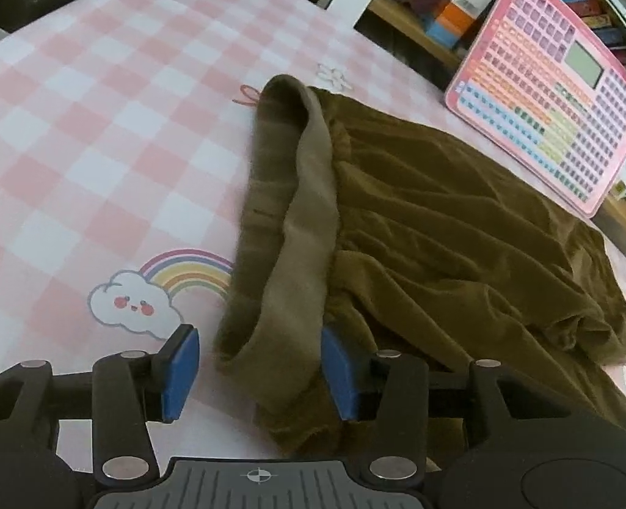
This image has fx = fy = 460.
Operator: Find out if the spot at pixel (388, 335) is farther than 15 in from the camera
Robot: no
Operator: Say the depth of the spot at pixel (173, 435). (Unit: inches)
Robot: roughly 6.6 in
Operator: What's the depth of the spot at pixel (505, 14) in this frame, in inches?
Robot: roughly 18.1 in
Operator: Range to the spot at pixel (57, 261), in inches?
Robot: roughly 7.0 in
